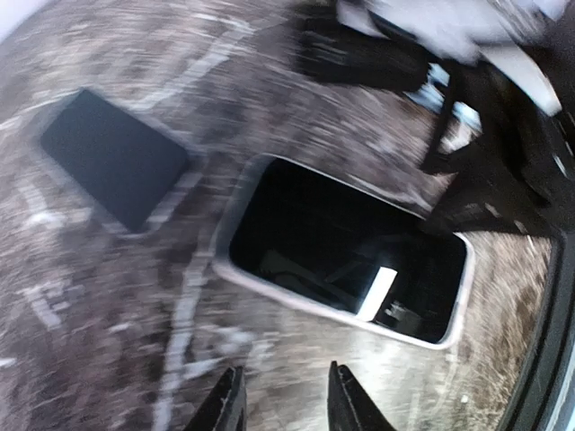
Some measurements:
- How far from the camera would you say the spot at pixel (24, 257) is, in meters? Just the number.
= 0.173
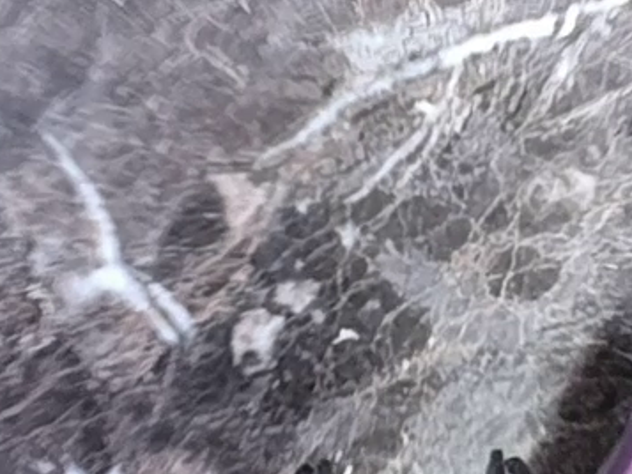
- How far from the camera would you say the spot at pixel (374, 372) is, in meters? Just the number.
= 0.149
